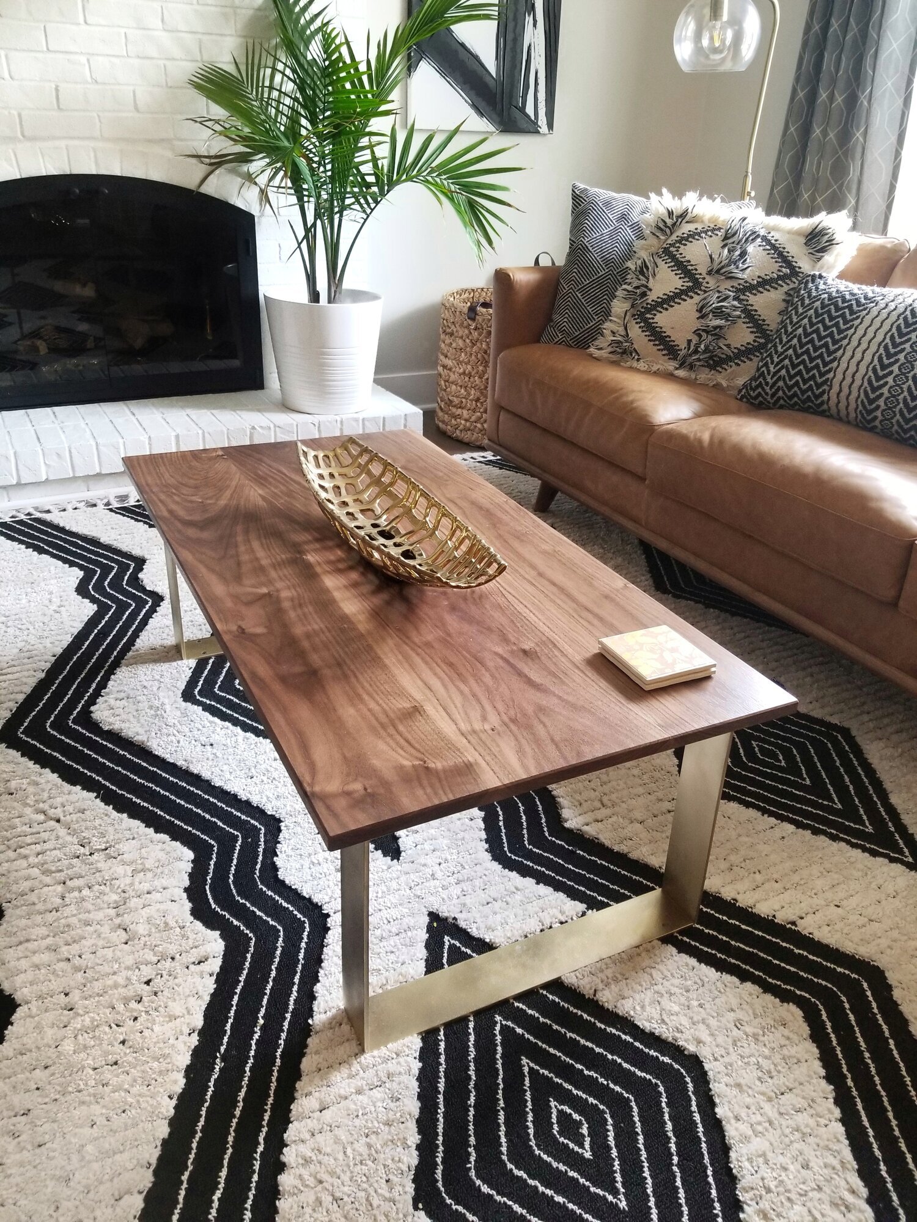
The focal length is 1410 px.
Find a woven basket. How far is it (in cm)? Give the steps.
Pixel: (464, 364)
Endpoints: (461, 440), (467, 288)
Span in pixels = √((467 − 461)² + (440 − 288)²) = 152 px
Actual span ≈ 41.3 cm
Distance = focal length × actual span ÷ span in pixels = 1410 × 41.3 ÷ 152 = 383.1 cm
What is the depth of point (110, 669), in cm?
270.5
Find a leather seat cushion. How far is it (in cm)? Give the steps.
Pixel: (600, 399)
Endpoints: (497, 380), (744, 414)
Span in pixels = √((744 − 497)² + (414 − 380)²) = 249 px
Actual span ≈ 54.7 cm
Distance = focal length × actual span ÷ span in pixels = 1410 × 54.7 ÷ 249 = 309.7 cm
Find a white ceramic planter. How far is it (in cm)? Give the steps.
Pixel: (325, 351)
Endpoints: (325, 305), (325, 414)
Span in pixels = 414 − 305 = 109 px
Actual span ≈ 27.2 cm
Distance = focal length × actual span ÷ span in pixels = 1410 × 27.2 ÷ 109 = 351.9 cm
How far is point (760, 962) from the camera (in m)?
2.174
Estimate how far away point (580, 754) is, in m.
1.919
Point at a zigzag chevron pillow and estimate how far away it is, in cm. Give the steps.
Pixel: (714, 287)
Endpoints: (594, 355), (846, 216)
Span in pixels = √((846 − 594)² + (355 − 216)²) = 288 px
Actual span ≈ 64.1 cm
Distance = focal length × actual span ÷ span in pixels = 1410 × 64.1 ÷ 288 = 313.8 cm
